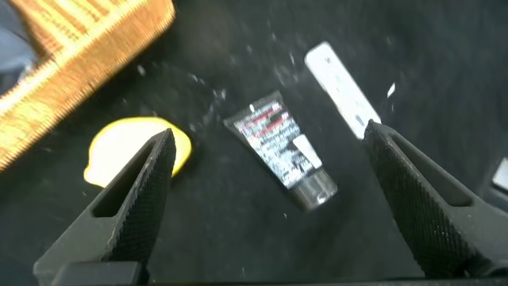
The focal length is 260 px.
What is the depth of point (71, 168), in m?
0.242
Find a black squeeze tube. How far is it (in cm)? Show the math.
Location: (263, 125)
Edge pixels: (250, 104), (313, 208)
Size in pixels = sqrt((313 - 250)**2 + (208 - 104)**2) = 122 px
True size ~ 13.2 cm
Depth = focal length * true size / size in pixels = 260 * 13.2 / 122 = 28.1 cm
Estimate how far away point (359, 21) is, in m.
0.358
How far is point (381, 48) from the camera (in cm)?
36.0
